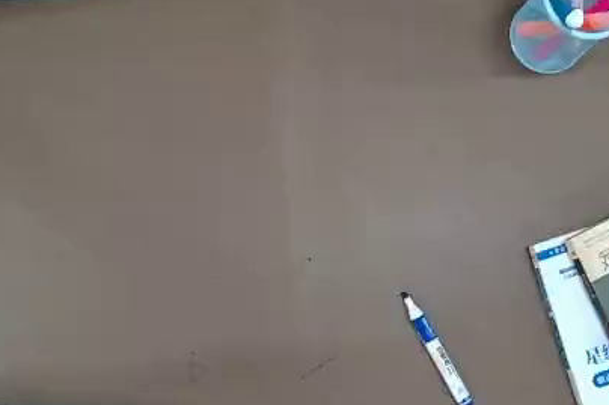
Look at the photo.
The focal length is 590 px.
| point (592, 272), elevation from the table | 25 millimetres |
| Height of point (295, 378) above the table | 0 millimetres |
